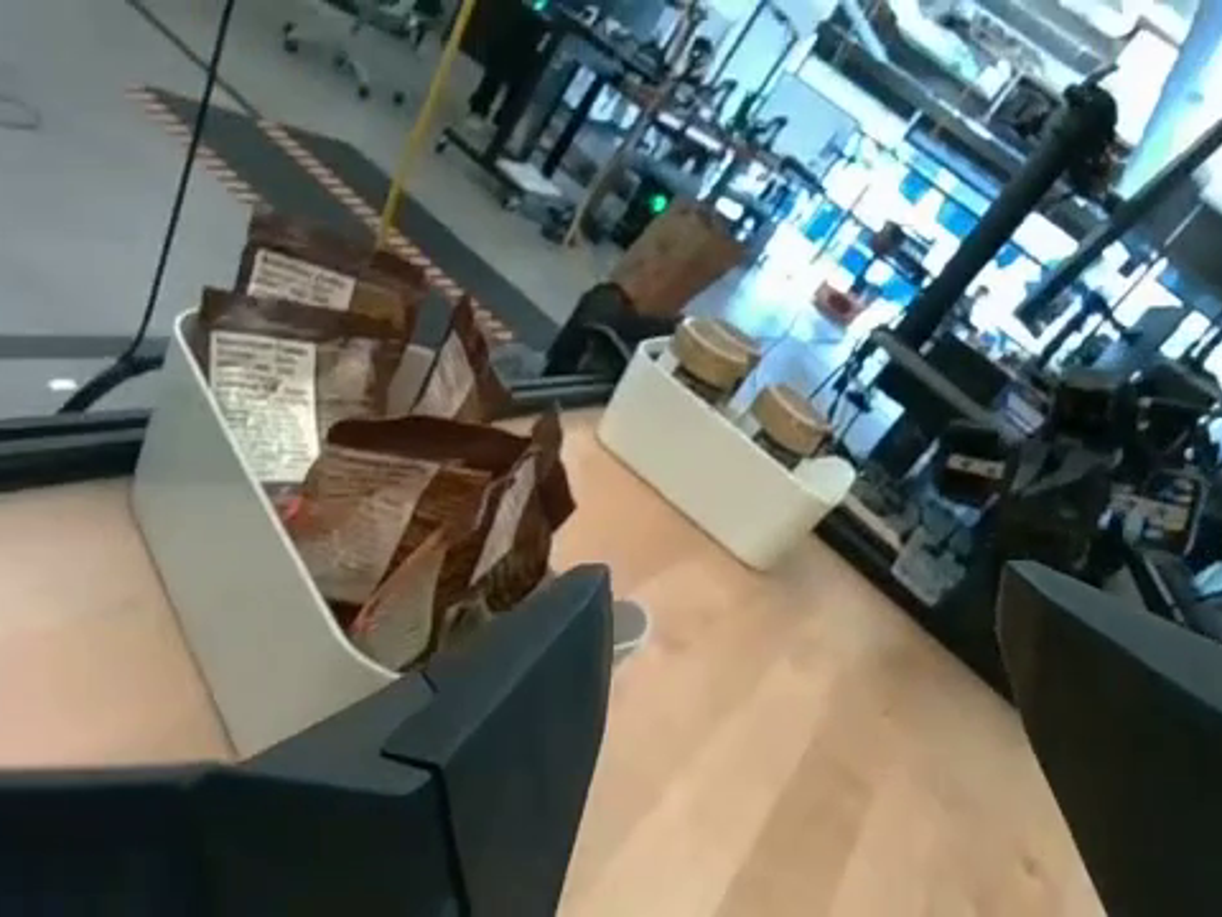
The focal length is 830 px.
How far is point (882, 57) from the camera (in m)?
4.58
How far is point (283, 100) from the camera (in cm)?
342.7
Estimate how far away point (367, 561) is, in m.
0.29
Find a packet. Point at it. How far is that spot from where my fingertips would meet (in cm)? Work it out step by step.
Where the fingertips would meet: pixel (798, 611), depth ≈ 11.0 cm
Packet: pixel (304, 266), depth ≈ 34.7 cm
Forward = object depth - fingertip depth = 34.7 - 11.0 = 23.7 cm
Right of the fingertips ≈ -18.7 cm
Down from the fingertips ≈ -10.4 cm
Straight-line distance = √(forward² + right² + down²) = √(23.7² + (-18.7)² + (-10.4)²) = 31.9 cm
